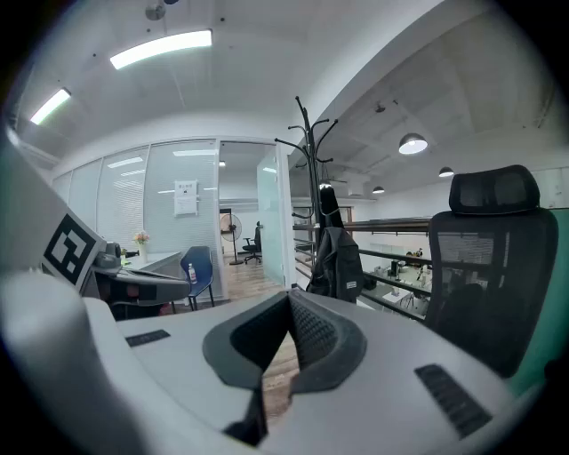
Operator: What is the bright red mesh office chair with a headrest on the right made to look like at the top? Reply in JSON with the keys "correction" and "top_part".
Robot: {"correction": "the chair is black, not bright red", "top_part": "a separate mesh headrest"}
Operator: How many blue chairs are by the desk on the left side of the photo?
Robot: One blue chair
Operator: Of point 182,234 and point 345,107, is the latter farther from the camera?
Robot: Nope.
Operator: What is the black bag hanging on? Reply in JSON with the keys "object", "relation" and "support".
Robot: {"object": "black bag", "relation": "on", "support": "coat rack"}
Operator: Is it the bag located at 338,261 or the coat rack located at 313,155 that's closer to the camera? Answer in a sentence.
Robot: Looking at the bag located at 338,261 and the coat rack located at 313,155, what sits nearer the lens is the bag.
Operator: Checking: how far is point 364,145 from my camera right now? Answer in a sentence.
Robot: The distance from the camera to point 364,145 is 321 centimetres.
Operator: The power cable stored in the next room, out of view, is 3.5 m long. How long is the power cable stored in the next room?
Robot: 3.5 m
